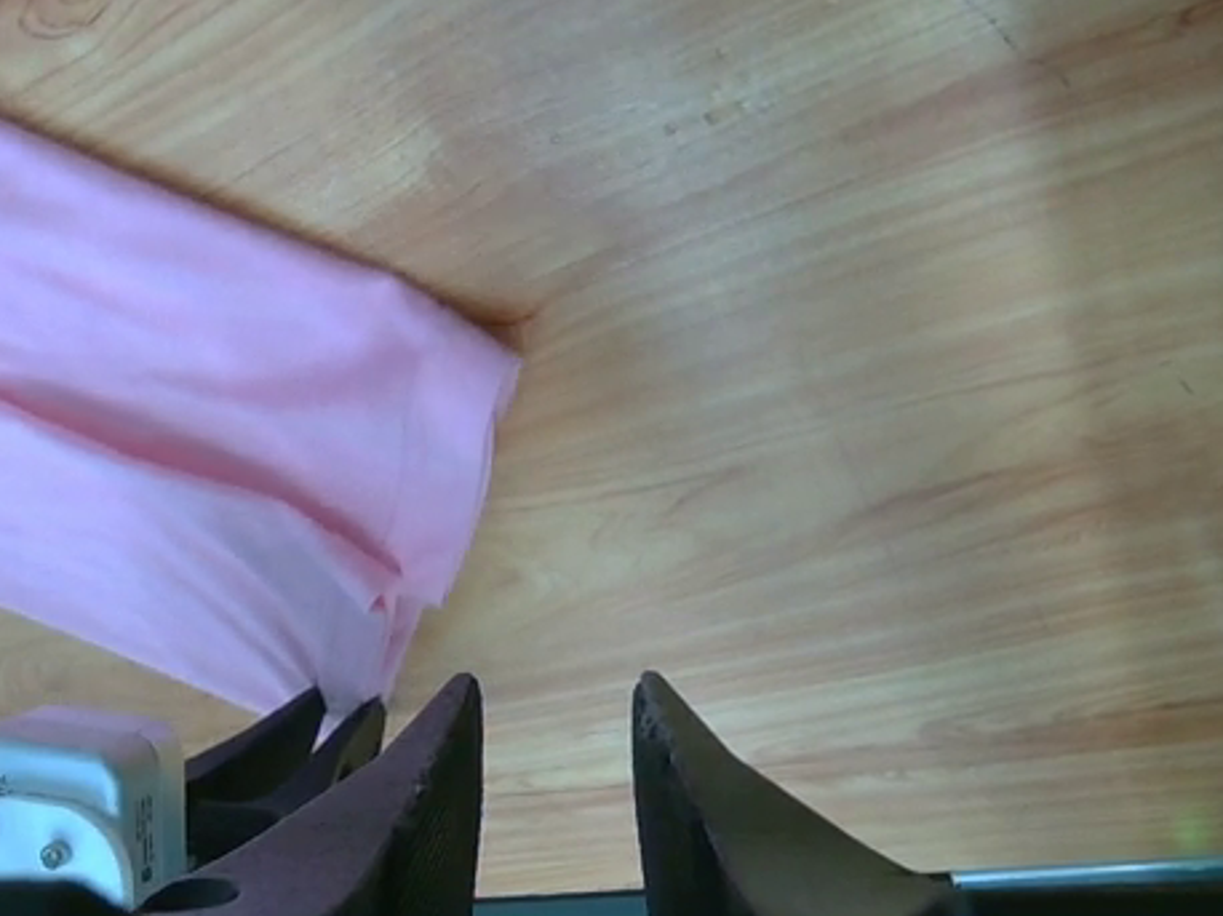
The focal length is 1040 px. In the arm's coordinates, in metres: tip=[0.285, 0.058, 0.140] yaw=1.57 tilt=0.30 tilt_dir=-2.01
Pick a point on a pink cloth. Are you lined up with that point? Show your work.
Pink cloth: at (110, 409)
Where the gripper would land: (705, 284)
Error right in the picture ≈ -0.174 m
Error up in the picture ≈ -0.063 m
Picture right, in the arm's axes = (cos(yaw), sin(yaw)) = (cos(1.57), sin(1.57)) = (0.001, 1.000)
Picture up, in the arm's axes = (-sin(yaw), cos(yaw)) = (-1.000, 0.001)
Move = error right × picture right + error up × picture up = -0.174 × (0.001, 1.000) + (-0.063) × (-1.000, 0.001) = (0.063, -0.174) m
New position = tip + move = (0.285, 0.058) + (0.063, -0.174) = (0.348, -0.116) m
Distance to move = √(0.063² + (-0.174)²) = 0.185 m
Lined up (within 0.02 m)? 0.185 ≥ 0.02, so no
